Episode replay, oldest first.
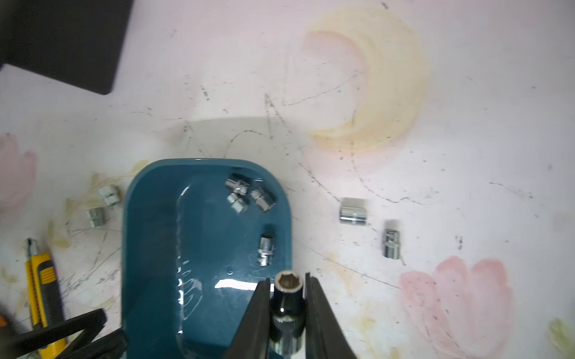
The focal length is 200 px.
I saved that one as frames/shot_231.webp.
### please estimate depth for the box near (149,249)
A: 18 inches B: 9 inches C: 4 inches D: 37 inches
B: 9 inches

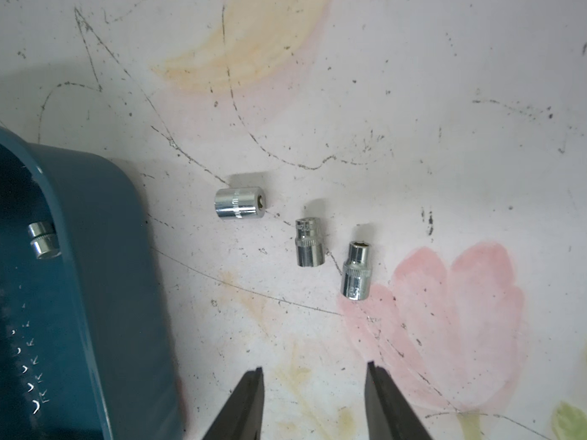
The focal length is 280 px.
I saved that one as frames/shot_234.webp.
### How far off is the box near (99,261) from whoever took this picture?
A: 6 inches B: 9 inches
A: 6 inches

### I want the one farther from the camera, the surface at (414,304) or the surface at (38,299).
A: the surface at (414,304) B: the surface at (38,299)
B: the surface at (38,299)

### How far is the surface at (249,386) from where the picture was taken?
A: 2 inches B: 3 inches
B: 3 inches

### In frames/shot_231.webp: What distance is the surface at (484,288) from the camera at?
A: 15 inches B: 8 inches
B: 8 inches

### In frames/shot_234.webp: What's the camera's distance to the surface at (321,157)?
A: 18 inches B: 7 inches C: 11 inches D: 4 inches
B: 7 inches

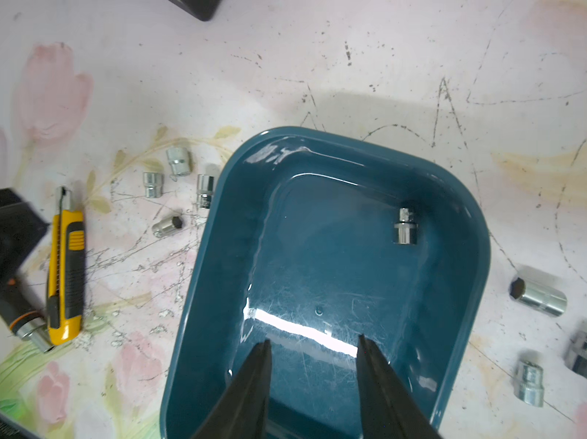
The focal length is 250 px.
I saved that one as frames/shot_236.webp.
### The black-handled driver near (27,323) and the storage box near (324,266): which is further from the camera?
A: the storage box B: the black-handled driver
B: the black-handled driver

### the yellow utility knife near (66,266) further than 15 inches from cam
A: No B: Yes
A: No

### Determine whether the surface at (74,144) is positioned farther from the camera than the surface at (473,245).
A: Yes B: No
A: Yes

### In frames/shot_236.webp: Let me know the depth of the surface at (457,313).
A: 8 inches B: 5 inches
B: 5 inches

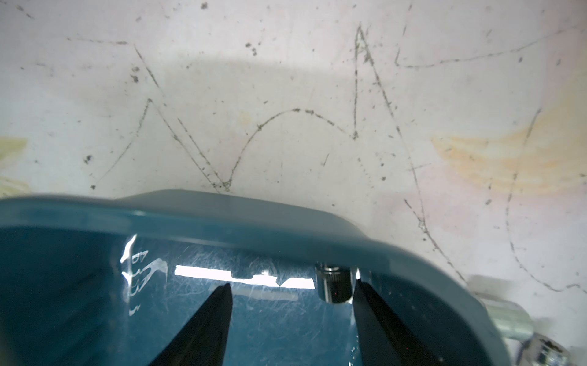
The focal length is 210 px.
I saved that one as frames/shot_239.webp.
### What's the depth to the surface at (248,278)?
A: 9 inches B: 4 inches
B: 4 inches

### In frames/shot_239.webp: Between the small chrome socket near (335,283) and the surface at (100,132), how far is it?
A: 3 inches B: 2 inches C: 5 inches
C: 5 inches

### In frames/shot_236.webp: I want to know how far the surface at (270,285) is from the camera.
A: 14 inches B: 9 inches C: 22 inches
B: 9 inches

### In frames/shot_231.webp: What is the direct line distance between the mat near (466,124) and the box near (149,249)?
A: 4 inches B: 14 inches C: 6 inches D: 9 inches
B: 14 inches

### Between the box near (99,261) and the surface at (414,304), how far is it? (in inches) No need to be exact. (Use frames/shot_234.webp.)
7 inches

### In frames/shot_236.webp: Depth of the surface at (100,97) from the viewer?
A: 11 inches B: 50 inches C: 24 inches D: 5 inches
A: 11 inches

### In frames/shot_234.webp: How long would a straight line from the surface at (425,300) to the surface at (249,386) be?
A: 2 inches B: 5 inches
B: 5 inches

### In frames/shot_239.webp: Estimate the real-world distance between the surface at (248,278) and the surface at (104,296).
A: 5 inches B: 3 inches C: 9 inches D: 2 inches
B: 3 inches

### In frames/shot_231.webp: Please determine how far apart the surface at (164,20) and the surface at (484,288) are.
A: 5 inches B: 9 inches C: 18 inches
C: 18 inches

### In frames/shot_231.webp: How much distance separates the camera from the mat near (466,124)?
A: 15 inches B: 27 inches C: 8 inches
C: 8 inches

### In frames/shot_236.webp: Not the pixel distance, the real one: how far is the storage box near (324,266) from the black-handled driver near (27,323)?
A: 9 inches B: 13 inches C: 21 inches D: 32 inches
B: 13 inches

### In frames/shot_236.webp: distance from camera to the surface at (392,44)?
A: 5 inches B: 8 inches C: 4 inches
B: 8 inches

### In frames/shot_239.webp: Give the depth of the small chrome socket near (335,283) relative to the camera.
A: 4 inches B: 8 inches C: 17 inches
A: 4 inches

